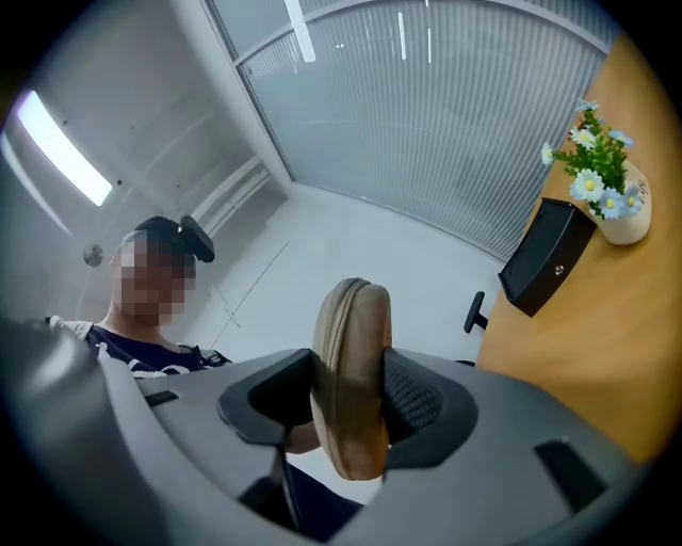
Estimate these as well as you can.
**Question:** Is point [201, 280] nearer the camera than point [408, 269], or is it the reverse?
**Answer:** point [408, 269]

**Question:** Which is nearer to us in this shot, point [247, 304] or point [340, 119]?
**Answer:** point [340, 119]

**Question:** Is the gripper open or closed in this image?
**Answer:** Partly closed, holding an object

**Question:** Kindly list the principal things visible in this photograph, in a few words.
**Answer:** Gripper, tan oblong object, person, potted flowers, black box, wooden surface

**Question:** Say the depth of the case at [351, 373]. Use metres. Number only.
**Answer:** 0.097

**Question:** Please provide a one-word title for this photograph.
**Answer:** Grasping

**Question:** quick q: point [356, 190] under 0.49 m from the cam? (yes/no)
**Answer:** No

